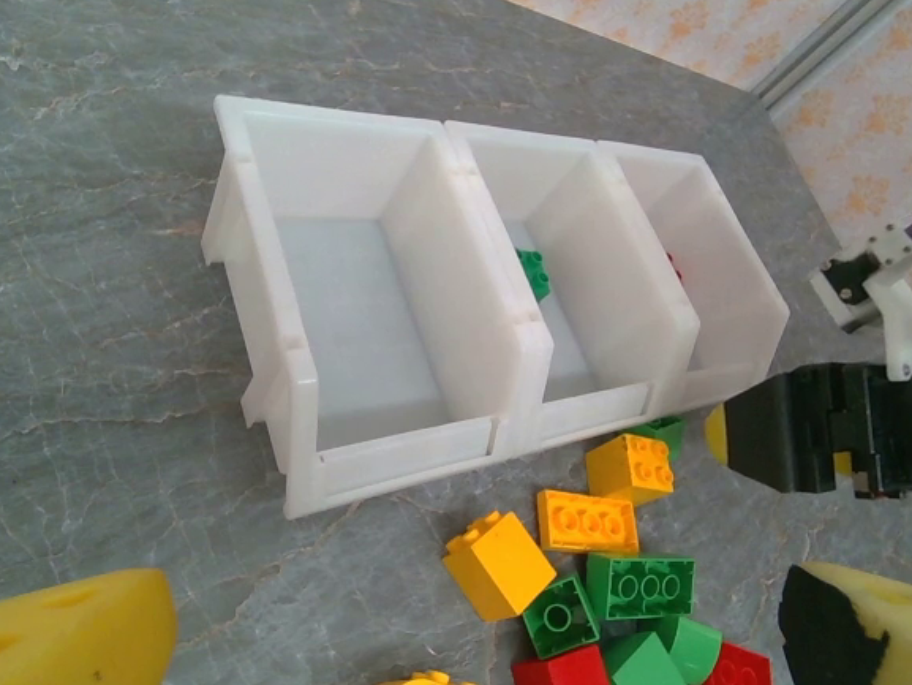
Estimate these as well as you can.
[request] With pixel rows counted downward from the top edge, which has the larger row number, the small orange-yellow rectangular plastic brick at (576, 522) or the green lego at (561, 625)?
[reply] The green lego.
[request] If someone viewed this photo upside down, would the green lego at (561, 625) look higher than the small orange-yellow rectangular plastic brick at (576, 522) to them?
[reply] Yes.
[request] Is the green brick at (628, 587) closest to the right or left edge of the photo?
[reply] Right.
